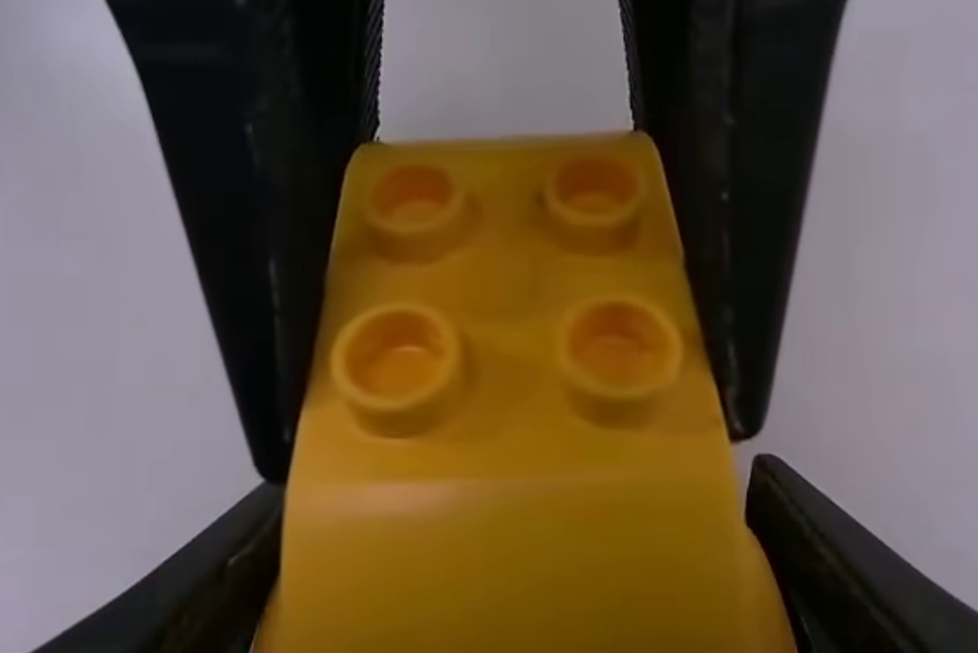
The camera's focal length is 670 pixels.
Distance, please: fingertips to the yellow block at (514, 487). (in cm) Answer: 4.3 cm
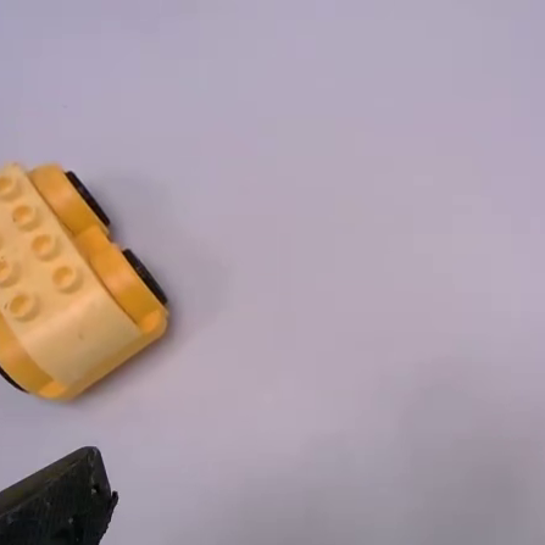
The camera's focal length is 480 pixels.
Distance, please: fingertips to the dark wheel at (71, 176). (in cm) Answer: 16.7 cm
